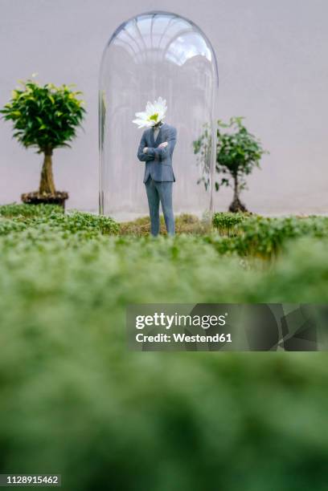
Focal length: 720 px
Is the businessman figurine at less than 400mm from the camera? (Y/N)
N.
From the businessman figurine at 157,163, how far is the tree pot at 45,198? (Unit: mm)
Approximately 529mm.
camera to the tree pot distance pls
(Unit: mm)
Approximately 1350mm.
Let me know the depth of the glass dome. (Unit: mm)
Approximately 894mm.
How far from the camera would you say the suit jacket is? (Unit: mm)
Approximately 862mm.
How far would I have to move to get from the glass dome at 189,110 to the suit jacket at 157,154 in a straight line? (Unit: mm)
Approximately 78mm.
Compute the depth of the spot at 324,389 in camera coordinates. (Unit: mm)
Approximately 395mm.
